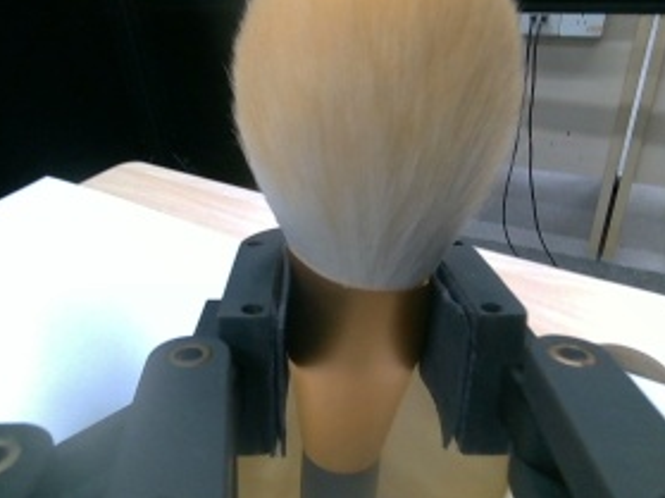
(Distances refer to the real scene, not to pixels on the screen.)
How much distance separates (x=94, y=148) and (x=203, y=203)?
1.13 m

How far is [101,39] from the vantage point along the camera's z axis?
1.40 meters

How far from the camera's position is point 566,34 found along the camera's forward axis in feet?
3.83

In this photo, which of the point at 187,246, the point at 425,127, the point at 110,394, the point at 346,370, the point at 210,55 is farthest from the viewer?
the point at 210,55

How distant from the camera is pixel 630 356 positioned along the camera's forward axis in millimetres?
302

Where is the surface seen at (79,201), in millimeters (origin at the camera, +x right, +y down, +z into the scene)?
(-244, -46, 486)

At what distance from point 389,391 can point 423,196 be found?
0.160 ft

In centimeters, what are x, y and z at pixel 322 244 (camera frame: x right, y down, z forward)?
(-0.2, -0.1, 8.0)

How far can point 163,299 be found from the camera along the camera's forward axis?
0.35m

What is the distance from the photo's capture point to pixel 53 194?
50.5 centimetres

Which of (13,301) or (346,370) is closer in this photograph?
(346,370)

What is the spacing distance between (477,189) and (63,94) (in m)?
1.51

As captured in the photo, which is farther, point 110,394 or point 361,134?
point 110,394

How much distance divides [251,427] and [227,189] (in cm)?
46.1

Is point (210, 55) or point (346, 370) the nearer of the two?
point (346, 370)

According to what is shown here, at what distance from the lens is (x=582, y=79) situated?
1.21 metres

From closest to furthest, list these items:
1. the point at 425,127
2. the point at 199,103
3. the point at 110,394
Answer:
the point at 425,127, the point at 110,394, the point at 199,103

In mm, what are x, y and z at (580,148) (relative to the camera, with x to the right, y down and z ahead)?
(607, -247, 1296)

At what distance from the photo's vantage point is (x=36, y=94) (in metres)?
1.27

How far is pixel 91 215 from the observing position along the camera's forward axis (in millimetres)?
459

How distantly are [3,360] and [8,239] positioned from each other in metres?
0.17

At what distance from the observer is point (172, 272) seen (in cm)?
37.3

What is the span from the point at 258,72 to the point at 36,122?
4.784 feet
